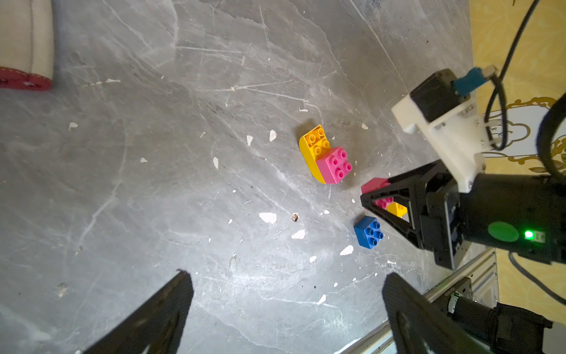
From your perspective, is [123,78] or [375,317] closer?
[123,78]

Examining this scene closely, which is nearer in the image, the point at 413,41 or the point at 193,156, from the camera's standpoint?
the point at 193,156

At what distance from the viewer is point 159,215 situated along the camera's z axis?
0.175m

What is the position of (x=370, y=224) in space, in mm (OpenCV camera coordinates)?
(124, 71, 286)

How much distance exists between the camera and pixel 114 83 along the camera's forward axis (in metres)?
0.163

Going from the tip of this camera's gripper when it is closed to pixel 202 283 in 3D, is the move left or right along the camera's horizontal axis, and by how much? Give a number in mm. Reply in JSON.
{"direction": "left", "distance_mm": 79}

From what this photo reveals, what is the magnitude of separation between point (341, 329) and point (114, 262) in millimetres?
283

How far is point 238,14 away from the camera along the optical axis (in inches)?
8.67

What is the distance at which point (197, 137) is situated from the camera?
0.193m

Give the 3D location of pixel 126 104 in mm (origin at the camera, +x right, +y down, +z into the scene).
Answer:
(-133, -52, 166)

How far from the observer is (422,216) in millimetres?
179

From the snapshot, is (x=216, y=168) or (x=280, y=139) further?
(x=280, y=139)

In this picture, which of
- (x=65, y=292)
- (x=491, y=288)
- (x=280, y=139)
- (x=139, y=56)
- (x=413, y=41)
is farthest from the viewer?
(x=491, y=288)

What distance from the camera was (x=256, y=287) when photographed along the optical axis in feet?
0.712

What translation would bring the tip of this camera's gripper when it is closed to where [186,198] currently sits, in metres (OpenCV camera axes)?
(-0.093, -0.027, 0.091)

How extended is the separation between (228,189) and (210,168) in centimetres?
2.7

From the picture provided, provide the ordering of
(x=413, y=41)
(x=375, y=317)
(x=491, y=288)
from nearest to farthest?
1. (x=375, y=317)
2. (x=413, y=41)
3. (x=491, y=288)

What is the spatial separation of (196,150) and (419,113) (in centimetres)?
21.0

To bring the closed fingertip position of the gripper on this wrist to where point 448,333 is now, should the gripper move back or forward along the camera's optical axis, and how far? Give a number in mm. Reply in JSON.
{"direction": "back", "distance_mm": 35}

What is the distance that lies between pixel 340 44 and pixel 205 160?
0.848ft

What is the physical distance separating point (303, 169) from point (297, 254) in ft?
0.325

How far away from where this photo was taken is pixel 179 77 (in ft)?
0.615

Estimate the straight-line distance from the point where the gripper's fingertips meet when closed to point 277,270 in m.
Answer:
0.147

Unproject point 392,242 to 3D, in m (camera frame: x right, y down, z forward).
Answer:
(0.188, 0.116, 0.345)

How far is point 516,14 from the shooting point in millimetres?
535

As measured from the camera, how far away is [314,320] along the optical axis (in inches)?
10.02

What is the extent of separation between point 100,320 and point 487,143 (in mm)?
350
